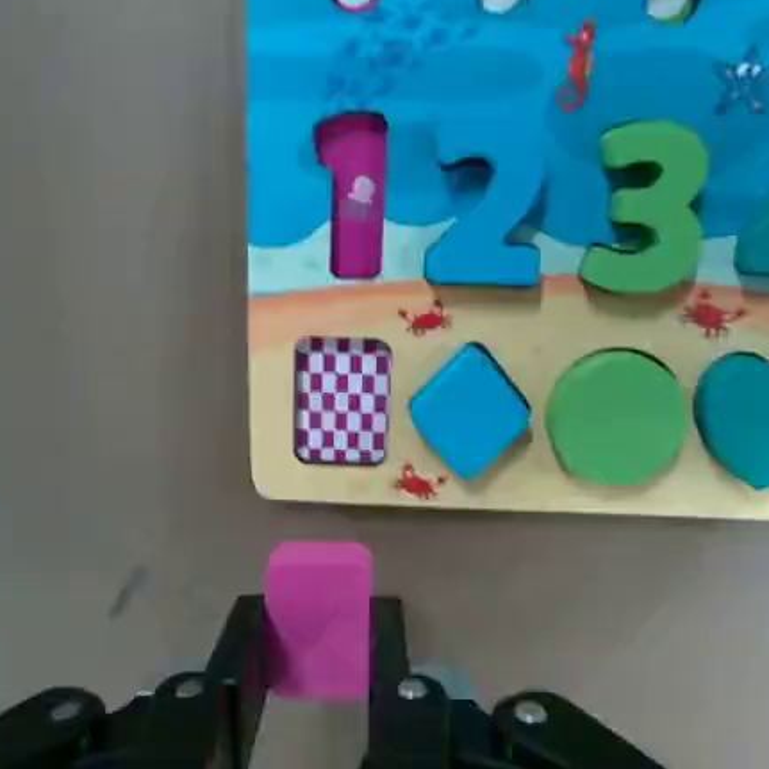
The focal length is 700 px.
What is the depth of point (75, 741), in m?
0.100
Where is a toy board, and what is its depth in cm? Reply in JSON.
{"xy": [587, 238], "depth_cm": 15.8}
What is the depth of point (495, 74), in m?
0.150
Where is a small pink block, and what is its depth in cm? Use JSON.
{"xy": [316, 582], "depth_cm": 14.6}
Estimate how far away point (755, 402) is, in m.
0.163
